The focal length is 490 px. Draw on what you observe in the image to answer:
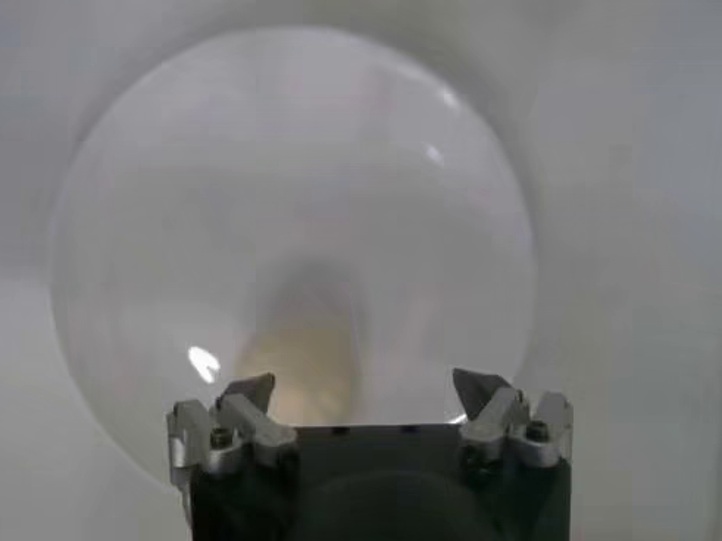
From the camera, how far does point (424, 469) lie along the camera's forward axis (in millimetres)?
137

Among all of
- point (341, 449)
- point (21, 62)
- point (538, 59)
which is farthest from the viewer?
point (538, 59)

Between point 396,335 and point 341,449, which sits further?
point 396,335

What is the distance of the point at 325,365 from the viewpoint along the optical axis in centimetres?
32.8

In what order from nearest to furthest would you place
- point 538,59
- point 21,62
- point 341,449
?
point 341,449 → point 21,62 → point 538,59

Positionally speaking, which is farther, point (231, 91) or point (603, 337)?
point (603, 337)

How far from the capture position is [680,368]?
0.367m

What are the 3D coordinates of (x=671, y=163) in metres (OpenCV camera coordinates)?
(0.233, -0.080, 0.366)

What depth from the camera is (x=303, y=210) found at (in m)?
0.328

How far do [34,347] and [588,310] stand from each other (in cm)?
37.9

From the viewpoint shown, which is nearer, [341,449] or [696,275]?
[341,449]

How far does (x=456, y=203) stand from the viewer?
34.1 centimetres

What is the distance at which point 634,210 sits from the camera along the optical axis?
0.362 m

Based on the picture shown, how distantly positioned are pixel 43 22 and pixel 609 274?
1.387ft

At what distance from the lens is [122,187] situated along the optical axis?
0.304 meters

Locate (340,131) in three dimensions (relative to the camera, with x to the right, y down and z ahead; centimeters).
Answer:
(-1.4, -9.4, 33.0)

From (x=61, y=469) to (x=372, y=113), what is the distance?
1.014 feet

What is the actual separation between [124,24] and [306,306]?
0.221m

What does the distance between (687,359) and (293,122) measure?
1.110ft

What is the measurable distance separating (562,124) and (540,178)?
1.73 inches

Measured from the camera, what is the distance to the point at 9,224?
0.306 metres

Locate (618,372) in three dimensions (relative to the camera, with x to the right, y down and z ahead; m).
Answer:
(0.190, 0.076, 0.359)

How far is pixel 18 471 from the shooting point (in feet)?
0.995
